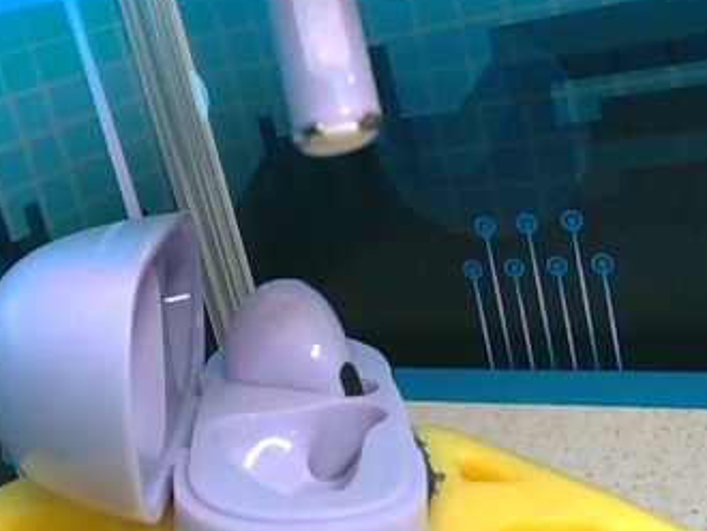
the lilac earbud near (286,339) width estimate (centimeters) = 1.1
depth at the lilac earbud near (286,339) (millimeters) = 75
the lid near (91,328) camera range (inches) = 2.3
